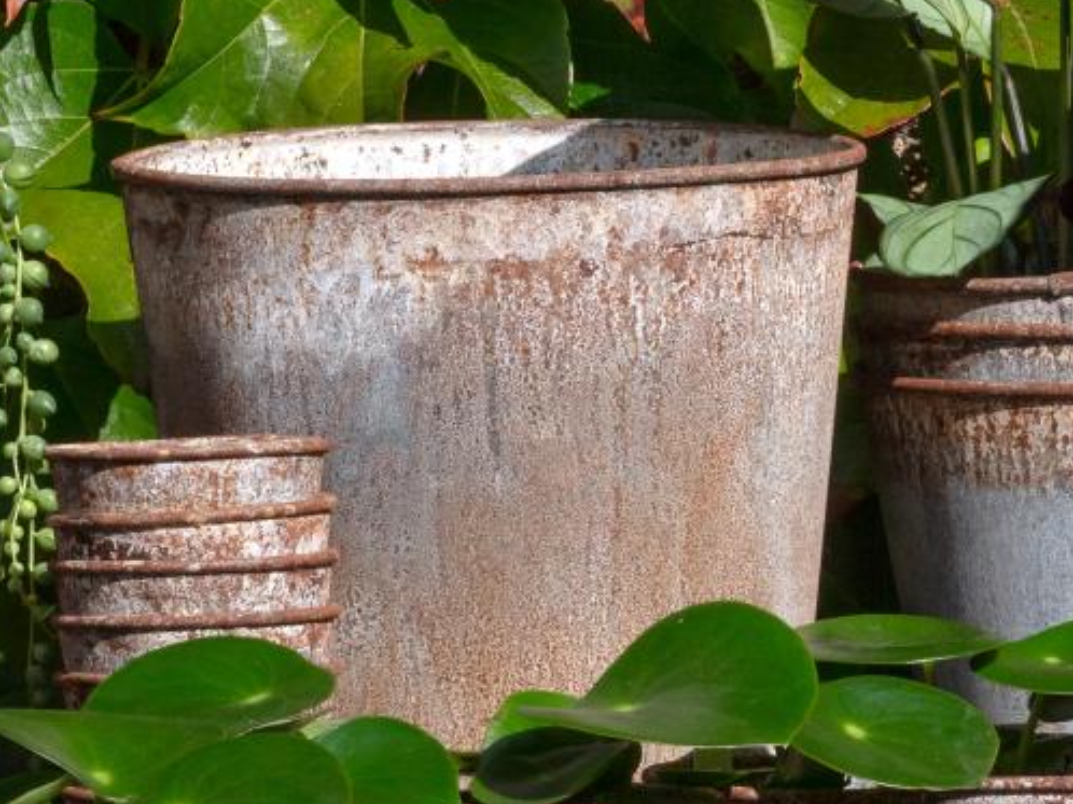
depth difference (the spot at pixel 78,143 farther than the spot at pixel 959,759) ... 0.37 metres
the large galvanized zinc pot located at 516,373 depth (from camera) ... 1.41 metres
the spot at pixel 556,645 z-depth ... 1.42 metres
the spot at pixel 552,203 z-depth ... 1.40 metres
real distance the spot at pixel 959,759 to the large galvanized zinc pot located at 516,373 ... 0.20 metres
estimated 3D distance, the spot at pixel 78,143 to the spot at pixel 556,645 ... 0.33 metres
